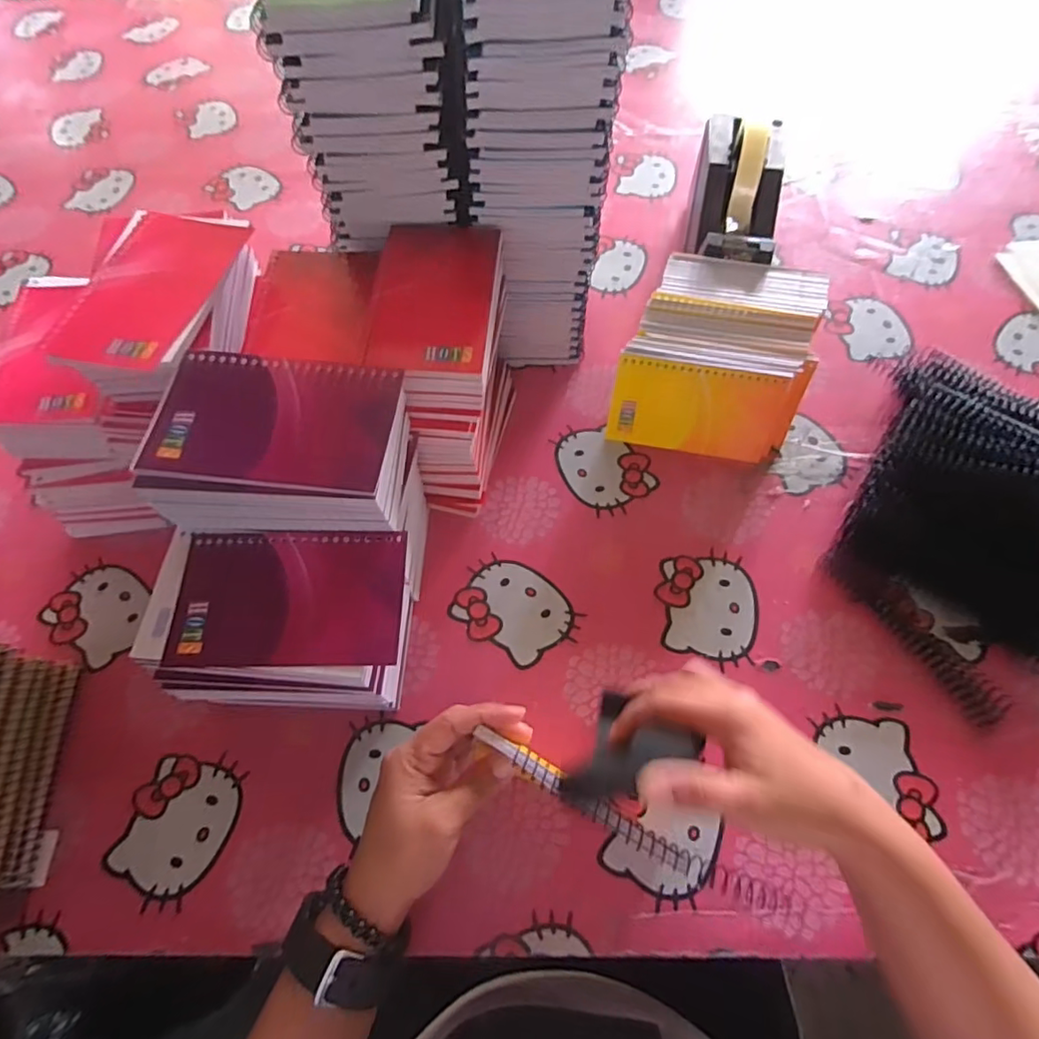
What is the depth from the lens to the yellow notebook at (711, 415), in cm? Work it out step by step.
Opposite edges: (609, 407), (797, 411)
Physical span across the view ~ 15.5 cm
Apparent span = sqrt((797 - 609)**2 + (411 - 407)**2) = 188 px
Focal length ~ 570 px
Depth = focal length * physical span / apparent span = 570 * 15.5 / 188 = 47.0 cm
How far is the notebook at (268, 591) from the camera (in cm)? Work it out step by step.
Opposite edges: (175, 603), (403, 602)
Physical span across the view ~ 13.1 cm
Apparent span = sqrt((403 - 175)**2 + (603 - 602)**2) = 228 px
Depth = focal length * physical span / apparent span = 570 * 13.1 / 228 = 32.8 cm
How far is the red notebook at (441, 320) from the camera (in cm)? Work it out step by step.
Opposite edges: (450, 227), (450, 392)
Physical span across the view ~ 11.2 cm
Apparent span = 392 - 227 = 165 px
Depth = focal length * physical span / apparent span = 570 * 11.2 / 165 = 38.7 cm
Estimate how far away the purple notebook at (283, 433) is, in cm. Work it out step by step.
Opposite edges: (155, 414), (389, 438)
Physical span across the view ~ 13.1 cm
Apparent span = sqrt((389 - 155)**2 + (438 - 414)**2) = 235 px
Depth = focal length * physical span / apparent span = 570 * 13.1 / 235 = 31.8 cm
